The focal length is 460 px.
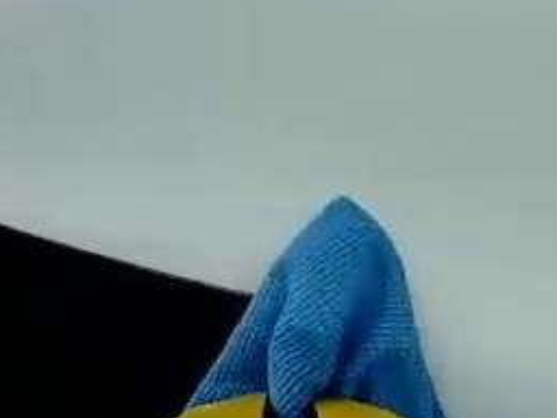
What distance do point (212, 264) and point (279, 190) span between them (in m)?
0.033

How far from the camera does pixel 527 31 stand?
0.521 feet

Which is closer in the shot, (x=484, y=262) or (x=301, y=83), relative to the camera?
(x=484, y=262)

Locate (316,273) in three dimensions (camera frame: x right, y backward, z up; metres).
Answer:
(0.009, -0.111, -0.016)

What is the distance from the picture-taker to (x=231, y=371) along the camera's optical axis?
0.111 metres

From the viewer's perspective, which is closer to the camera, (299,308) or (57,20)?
(299,308)

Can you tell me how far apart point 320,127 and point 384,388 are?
0.293 feet

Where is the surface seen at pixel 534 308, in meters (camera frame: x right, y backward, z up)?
(0.084, -0.132, -0.033)

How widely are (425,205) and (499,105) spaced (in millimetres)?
50

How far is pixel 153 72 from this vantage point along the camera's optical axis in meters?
0.171

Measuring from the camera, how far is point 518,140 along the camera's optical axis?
14.7cm

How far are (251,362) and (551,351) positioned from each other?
0.099 meters

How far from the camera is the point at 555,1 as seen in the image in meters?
0.162

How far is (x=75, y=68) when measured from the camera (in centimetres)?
17.7

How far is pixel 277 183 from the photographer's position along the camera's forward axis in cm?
15.3

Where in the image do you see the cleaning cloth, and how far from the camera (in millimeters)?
(331, 312), 106 millimeters

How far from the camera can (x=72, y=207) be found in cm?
15.9

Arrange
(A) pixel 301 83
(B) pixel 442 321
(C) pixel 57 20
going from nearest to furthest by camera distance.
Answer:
(B) pixel 442 321
(A) pixel 301 83
(C) pixel 57 20
